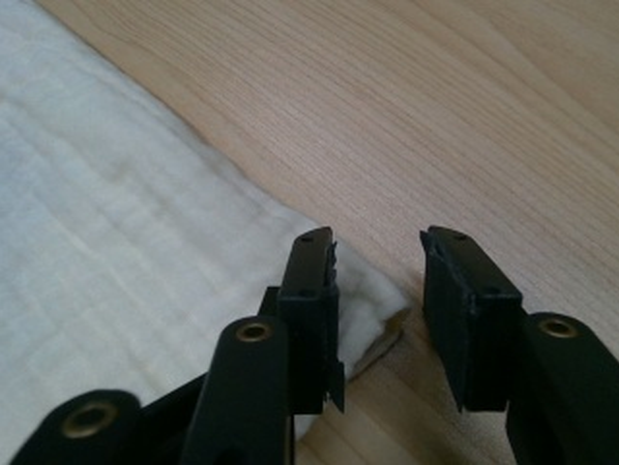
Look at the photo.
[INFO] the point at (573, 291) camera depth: 10.8 cm
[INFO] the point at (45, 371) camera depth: 11.7 cm
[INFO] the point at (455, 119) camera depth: 13.6 cm
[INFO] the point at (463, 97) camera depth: 13.9 cm
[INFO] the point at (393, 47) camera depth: 15.2 cm
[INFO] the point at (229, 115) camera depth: 14.7 cm
